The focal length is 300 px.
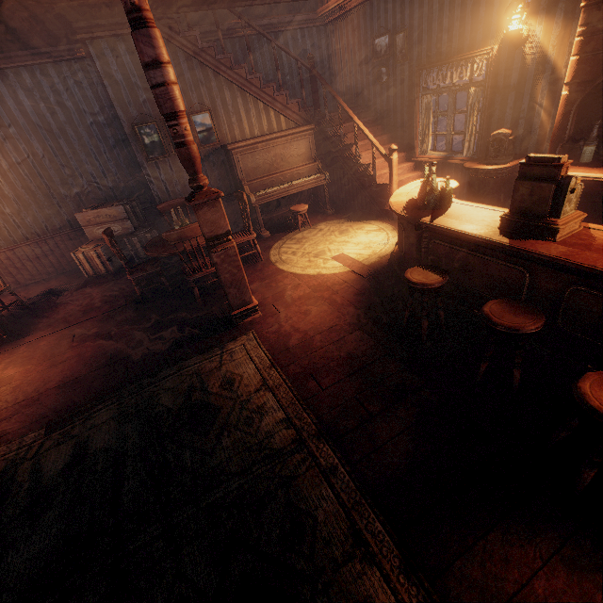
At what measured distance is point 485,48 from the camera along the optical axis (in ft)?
15.2

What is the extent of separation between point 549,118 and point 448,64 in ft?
6.58

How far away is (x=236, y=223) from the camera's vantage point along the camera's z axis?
285 inches

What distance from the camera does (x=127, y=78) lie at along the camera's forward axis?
209 inches

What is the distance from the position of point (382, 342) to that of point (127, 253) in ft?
20.5

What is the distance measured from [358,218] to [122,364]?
5.16 metres

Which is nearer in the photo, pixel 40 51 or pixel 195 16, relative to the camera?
pixel 40 51

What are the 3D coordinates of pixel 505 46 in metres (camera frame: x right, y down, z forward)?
(3.02, -3.77, 4.46)

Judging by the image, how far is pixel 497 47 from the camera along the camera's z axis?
454cm

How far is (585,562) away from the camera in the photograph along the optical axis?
63.5 inches

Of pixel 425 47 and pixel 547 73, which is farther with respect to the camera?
pixel 425 47

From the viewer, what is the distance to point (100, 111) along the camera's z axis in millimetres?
6285

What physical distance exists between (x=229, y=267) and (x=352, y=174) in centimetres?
436

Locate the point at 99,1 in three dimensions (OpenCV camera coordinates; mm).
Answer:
(-2812, -4176, 4195)

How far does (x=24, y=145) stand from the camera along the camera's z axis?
598 centimetres

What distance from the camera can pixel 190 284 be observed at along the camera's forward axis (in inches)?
189

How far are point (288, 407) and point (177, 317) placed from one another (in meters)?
2.56

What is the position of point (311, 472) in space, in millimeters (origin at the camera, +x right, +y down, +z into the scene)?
(73, 1256, 2215)

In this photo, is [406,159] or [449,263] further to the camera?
[406,159]

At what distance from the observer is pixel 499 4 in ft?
14.2

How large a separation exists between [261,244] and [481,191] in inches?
159

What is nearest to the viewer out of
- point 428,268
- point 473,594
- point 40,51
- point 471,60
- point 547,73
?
point 473,594

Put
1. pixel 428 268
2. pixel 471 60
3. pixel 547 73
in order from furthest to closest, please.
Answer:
pixel 471 60 > pixel 547 73 > pixel 428 268
